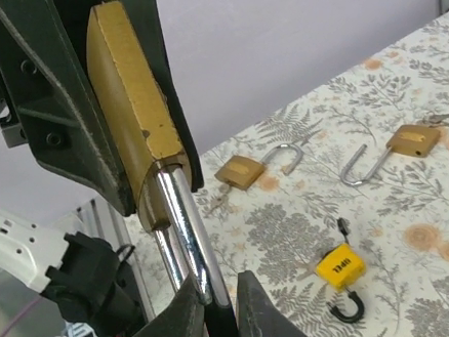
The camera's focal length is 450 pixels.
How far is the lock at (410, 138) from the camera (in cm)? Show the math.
Actual size ~ 5.8 cm
Edge pixels: (393, 135), (435, 144)
Size in pixels = sqrt((435 - 393)**2 + (144 - 135)**2) = 43 px
Distance from the camera = focal length * actual size / size in pixels = 450 * 5.8 / 43 = 60.7 cm
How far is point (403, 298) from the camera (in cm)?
48.0
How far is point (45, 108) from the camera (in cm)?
17.0
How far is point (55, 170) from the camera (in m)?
0.183
